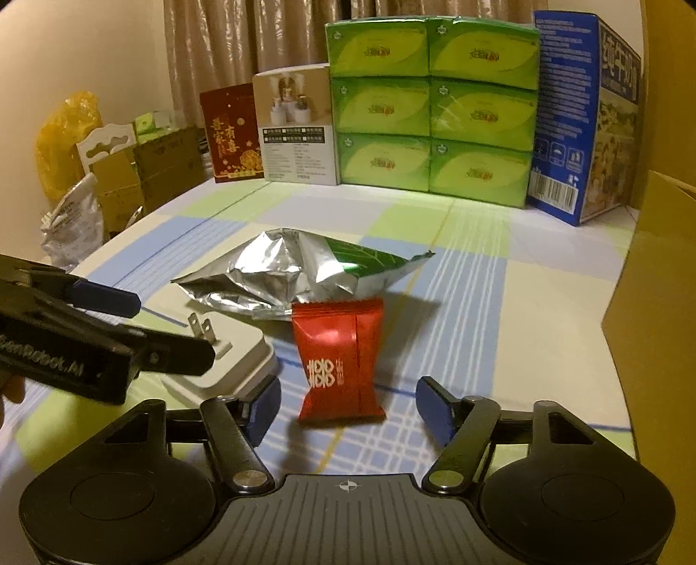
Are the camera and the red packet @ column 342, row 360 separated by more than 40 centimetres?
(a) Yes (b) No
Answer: (b)
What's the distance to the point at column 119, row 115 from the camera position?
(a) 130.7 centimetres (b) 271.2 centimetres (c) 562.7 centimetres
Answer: (a)
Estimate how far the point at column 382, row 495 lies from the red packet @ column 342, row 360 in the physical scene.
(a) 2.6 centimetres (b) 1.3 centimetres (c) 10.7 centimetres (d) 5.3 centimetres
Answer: (c)
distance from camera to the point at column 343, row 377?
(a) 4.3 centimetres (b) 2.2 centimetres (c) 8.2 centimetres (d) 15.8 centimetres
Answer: (d)
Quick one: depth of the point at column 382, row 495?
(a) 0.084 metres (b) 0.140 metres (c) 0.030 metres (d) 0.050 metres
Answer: (d)
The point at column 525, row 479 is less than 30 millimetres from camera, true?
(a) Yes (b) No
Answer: (b)
